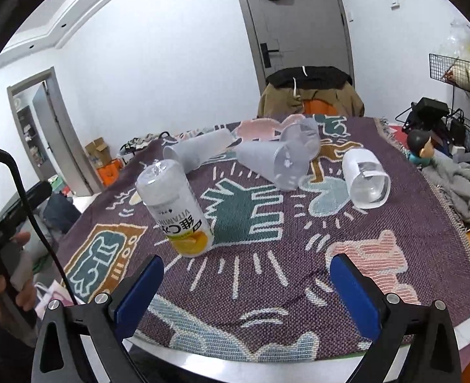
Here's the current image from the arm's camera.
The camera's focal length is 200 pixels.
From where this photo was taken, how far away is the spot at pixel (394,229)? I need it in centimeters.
approx. 20.6 cm
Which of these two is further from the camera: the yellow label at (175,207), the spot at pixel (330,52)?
the spot at pixel (330,52)
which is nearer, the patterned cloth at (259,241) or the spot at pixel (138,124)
the patterned cloth at (259,241)
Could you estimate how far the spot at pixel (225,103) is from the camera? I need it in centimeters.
approx. 176.4 cm
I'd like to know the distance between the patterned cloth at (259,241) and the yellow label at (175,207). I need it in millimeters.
approx. 123 mm
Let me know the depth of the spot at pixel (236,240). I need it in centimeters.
approx. 27.9 cm
